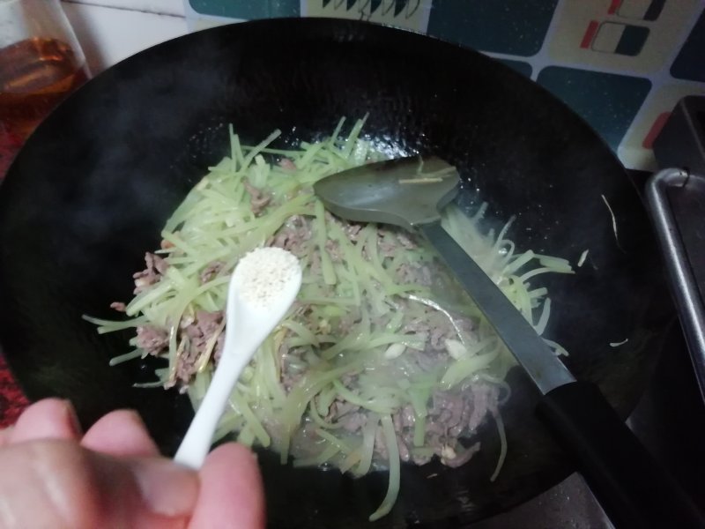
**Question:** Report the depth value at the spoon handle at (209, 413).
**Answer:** ~9.1 inches

